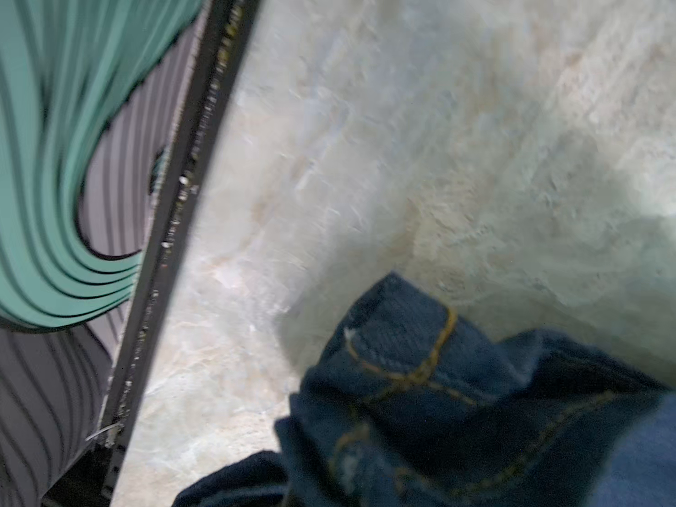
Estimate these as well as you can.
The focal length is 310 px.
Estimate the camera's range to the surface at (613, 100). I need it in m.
0.127
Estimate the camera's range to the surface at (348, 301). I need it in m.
0.169
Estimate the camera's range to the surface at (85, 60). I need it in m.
0.132
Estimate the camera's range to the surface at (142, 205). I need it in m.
0.210
